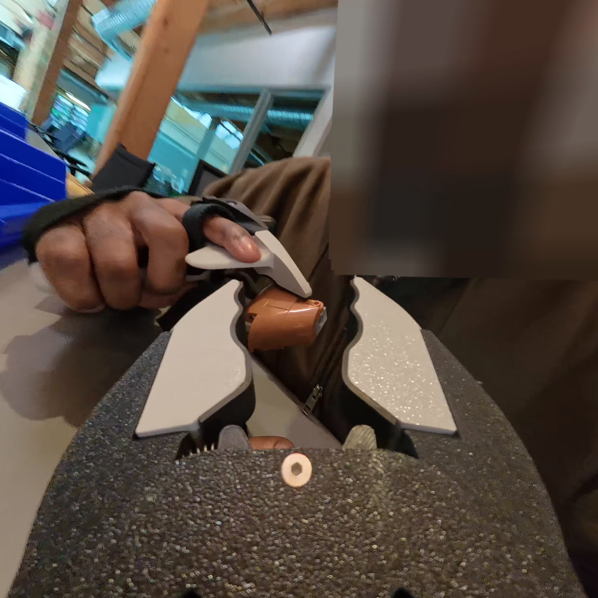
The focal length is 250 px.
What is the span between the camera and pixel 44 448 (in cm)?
12.7

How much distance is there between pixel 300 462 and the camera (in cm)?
5.2

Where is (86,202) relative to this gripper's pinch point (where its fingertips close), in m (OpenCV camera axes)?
(-0.130, -0.050, 0.010)

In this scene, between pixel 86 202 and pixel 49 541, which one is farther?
pixel 86 202

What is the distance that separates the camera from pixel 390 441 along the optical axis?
2.56 inches

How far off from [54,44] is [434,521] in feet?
20.41

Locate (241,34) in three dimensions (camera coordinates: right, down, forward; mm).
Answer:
(-734, -3399, 3223)

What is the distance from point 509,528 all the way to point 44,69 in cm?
616.7

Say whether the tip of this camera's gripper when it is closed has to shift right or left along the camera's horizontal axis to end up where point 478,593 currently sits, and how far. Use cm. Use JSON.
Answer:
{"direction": "right", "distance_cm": 2.7}

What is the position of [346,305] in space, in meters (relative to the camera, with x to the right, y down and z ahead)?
(0.054, 0.007, 0.287)

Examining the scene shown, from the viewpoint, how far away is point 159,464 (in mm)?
54

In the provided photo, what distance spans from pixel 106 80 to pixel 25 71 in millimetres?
1197

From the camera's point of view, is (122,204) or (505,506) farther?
(122,204)

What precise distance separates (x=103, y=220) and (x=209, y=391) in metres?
0.14

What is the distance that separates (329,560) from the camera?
39 millimetres

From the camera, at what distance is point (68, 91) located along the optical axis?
454.6 cm

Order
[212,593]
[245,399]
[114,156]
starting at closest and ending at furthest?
[212,593] < [245,399] < [114,156]

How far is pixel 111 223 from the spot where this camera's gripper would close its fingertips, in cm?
11.8

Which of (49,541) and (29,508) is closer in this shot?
(49,541)

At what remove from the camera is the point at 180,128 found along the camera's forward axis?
4.28 metres

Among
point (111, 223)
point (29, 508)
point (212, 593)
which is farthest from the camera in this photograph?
point (111, 223)

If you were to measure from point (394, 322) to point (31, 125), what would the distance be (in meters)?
5.23

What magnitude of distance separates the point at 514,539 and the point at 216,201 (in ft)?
0.66

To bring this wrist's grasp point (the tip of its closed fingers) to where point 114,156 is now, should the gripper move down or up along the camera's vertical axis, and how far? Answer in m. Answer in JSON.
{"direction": "up", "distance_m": 0.563}

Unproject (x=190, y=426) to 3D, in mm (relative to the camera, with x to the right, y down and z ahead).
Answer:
(-27, 31, 61)

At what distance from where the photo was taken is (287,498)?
0.05m

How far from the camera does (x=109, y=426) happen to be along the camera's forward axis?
6.1cm
